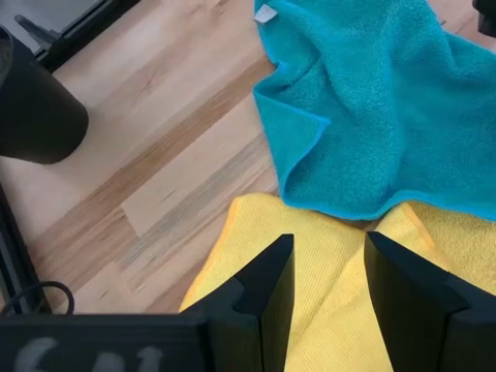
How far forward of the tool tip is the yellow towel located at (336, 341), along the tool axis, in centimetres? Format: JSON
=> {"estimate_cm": 8.5}
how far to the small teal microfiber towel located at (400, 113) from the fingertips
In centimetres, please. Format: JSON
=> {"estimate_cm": 19.8}
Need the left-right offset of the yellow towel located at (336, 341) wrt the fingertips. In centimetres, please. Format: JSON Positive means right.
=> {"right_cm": 1.7}
